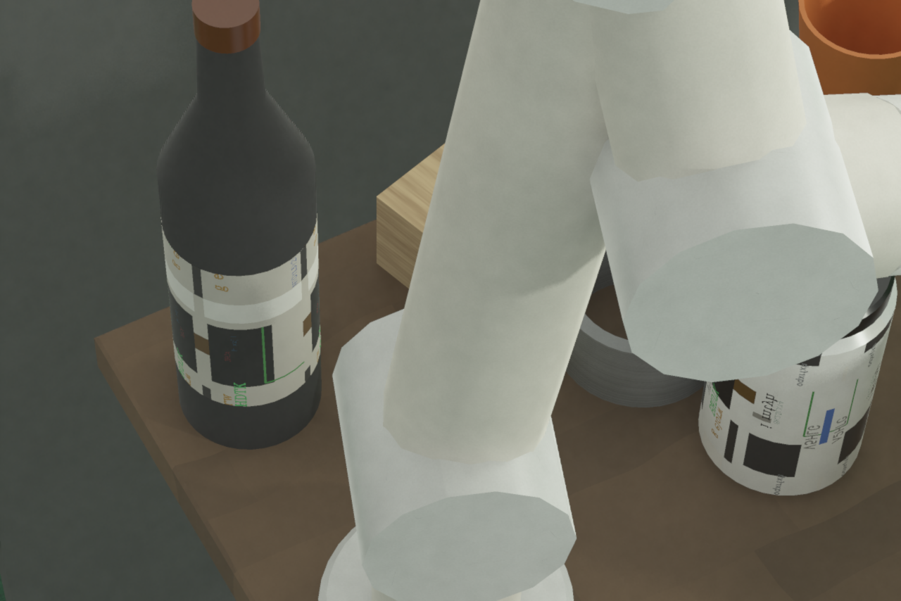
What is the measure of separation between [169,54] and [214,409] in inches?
15.50

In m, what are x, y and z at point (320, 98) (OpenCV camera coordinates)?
(-0.087, -0.136, 1.872)

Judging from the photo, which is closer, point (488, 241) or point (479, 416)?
point (488, 241)

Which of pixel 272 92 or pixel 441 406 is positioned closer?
pixel 441 406

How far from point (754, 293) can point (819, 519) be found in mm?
442

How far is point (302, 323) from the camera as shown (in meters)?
1.39

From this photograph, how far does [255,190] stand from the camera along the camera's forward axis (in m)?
1.30

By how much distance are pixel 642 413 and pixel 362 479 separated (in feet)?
0.93

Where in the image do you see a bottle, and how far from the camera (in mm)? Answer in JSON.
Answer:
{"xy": [241, 244], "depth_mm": 1317}

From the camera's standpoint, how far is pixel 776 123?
3.296 ft

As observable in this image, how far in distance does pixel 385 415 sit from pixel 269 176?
14.4cm

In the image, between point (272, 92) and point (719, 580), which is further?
point (272, 92)

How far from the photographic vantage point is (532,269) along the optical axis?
3.602ft

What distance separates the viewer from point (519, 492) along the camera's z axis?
120.2 centimetres

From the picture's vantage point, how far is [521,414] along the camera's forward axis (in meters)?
1.18

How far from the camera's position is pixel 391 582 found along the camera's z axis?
1243 millimetres

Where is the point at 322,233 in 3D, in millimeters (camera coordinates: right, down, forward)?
(-91, -48, 1989)

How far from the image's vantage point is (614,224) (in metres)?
1.03
